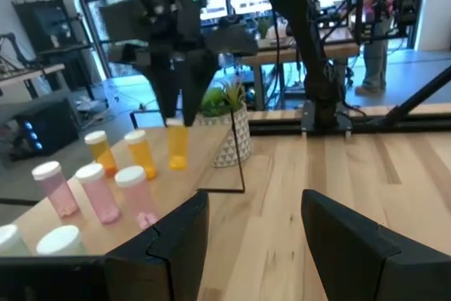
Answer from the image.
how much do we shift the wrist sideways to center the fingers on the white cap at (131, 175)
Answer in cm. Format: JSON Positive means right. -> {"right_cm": -10.0}
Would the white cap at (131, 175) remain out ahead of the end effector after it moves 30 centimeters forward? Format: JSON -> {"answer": false}
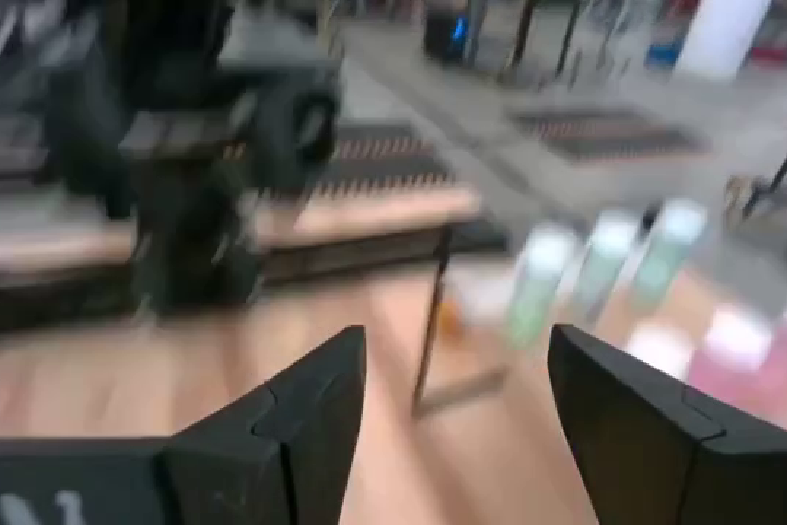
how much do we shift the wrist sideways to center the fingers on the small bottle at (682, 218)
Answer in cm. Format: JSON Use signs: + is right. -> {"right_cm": 16.6}
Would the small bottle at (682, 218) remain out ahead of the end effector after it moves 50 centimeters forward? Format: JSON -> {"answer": false}
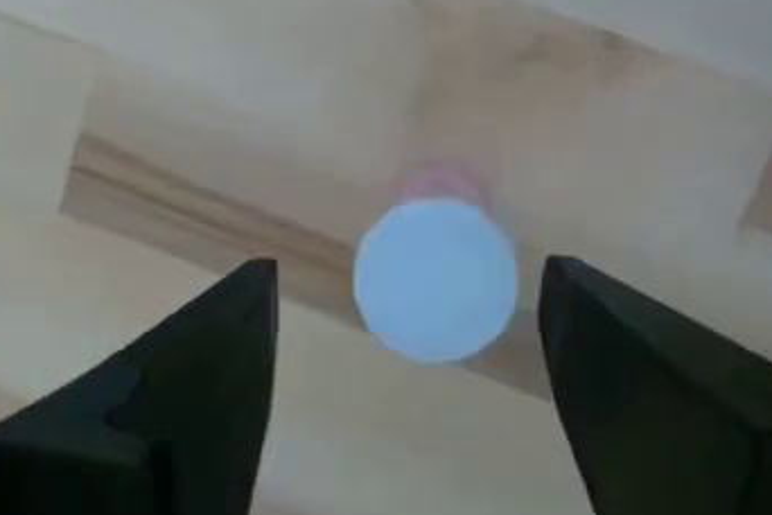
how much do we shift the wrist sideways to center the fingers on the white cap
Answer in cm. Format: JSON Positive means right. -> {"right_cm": 0.7}
